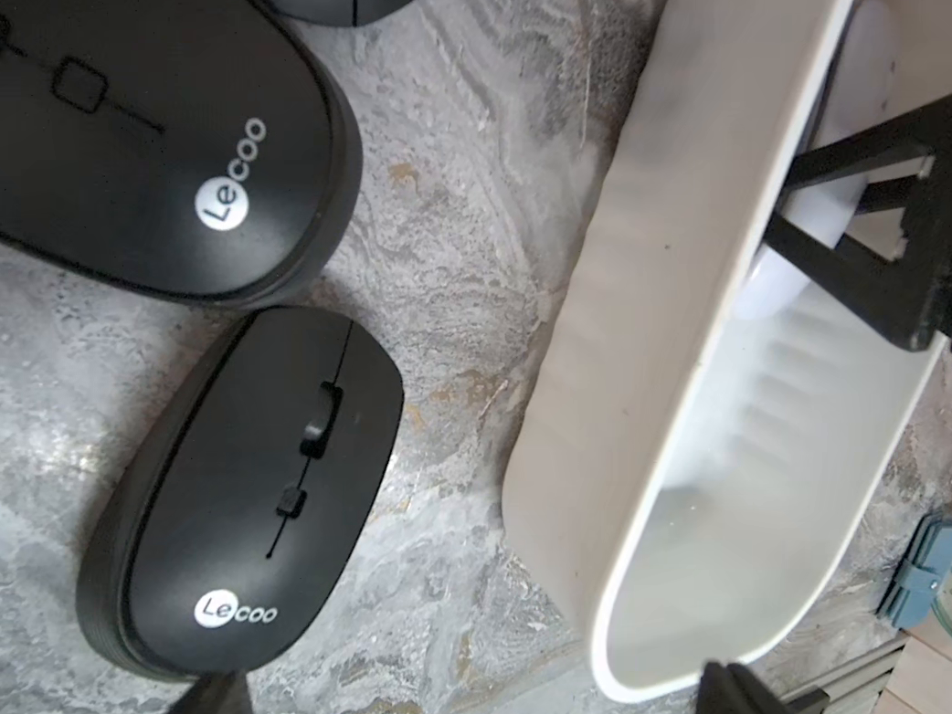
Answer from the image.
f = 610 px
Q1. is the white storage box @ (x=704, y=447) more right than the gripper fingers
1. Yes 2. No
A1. 1

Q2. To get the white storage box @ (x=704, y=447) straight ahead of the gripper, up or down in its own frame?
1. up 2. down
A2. 2

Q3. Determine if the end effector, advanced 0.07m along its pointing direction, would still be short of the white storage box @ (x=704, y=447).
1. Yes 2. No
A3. 1

